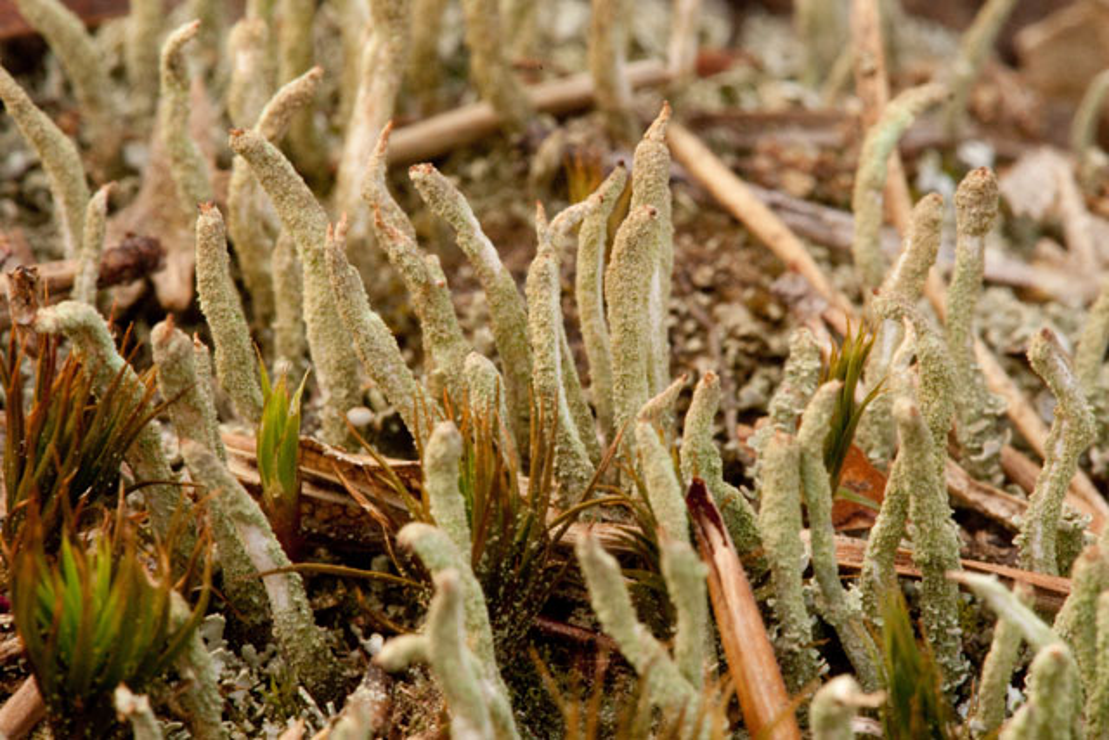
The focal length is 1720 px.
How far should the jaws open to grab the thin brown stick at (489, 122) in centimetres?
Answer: 0.2
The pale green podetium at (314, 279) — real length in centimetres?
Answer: 1.8
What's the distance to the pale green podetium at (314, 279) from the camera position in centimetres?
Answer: 9.5
